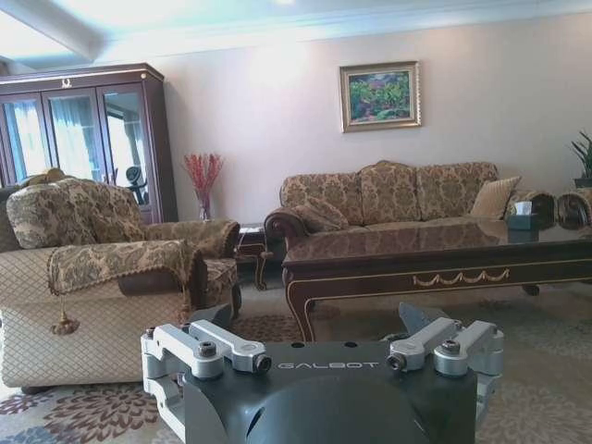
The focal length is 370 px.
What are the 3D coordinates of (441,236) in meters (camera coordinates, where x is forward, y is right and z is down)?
(2.064, 0.818, 0.052)

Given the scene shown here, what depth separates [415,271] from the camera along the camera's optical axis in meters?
1.73

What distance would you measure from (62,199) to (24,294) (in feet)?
1.53

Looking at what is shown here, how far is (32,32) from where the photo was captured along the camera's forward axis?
3.02 metres

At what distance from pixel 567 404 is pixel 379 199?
232.3cm

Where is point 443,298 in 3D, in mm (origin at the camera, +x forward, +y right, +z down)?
(2527, 1015, 495)

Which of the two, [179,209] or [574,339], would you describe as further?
[179,209]

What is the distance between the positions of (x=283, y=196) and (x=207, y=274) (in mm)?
1871

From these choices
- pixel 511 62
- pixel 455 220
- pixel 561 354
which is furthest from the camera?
pixel 511 62

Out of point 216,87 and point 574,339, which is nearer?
point 574,339

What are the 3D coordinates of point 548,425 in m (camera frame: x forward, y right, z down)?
(1.207, 0.839, 0.660)

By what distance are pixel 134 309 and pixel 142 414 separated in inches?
16.57

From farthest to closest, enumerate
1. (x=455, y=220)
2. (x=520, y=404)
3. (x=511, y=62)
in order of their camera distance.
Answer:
(x=511, y=62) → (x=455, y=220) → (x=520, y=404)

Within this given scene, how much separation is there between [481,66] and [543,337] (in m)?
2.84

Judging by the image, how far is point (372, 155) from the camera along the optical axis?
371.8cm

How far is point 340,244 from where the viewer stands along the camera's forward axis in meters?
2.05

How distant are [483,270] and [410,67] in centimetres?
259.6

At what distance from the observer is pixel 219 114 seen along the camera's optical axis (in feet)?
12.18

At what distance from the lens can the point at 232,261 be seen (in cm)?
222.5

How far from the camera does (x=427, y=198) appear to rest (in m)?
3.40

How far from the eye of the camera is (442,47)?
3575 mm

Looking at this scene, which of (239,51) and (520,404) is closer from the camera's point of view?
(520,404)

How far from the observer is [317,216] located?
298.5 centimetres
